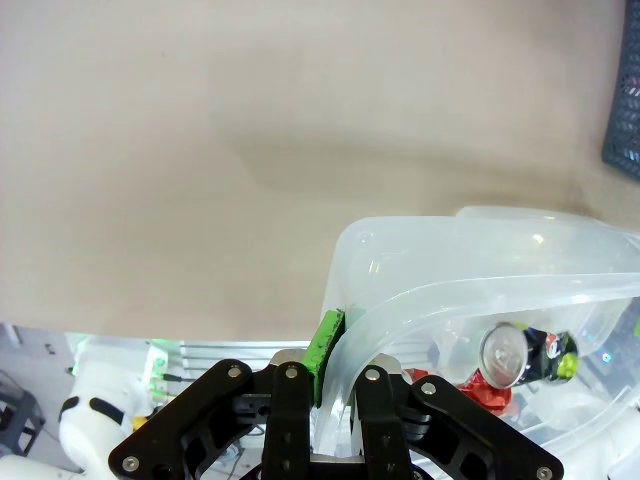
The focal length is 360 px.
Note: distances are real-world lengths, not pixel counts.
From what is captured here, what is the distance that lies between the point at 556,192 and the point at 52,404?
2425 mm

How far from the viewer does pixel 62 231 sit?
0.343 m

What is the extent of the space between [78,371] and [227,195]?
1.377ft

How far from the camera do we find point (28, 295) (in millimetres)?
370

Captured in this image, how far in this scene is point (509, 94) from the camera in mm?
344

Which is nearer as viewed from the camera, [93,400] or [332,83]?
[332,83]

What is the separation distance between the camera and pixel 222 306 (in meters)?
0.417

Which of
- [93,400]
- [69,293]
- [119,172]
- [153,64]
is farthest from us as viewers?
[93,400]

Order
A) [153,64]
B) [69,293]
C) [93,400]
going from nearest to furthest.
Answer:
[153,64] < [69,293] < [93,400]

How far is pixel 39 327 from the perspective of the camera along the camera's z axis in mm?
395

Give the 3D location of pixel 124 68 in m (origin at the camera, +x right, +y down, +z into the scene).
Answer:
(-0.186, -0.168, 0.281)

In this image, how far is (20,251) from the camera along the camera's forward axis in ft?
1.122

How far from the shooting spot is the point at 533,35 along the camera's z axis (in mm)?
312

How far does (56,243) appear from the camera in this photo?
1.139 ft

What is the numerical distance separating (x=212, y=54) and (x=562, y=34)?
0.398 metres

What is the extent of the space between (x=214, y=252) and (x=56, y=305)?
242 millimetres

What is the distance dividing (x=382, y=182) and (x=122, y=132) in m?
0.272

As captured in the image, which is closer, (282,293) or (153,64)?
(153,64)

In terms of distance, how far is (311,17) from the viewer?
0.288 m

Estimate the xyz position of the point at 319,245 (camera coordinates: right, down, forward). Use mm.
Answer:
(-1, 0, 398)

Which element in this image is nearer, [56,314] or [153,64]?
[153,64]

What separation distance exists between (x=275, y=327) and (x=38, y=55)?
1.388 feet

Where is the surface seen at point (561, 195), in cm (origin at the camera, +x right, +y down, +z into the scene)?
(32.8, -6.8, 41.5)
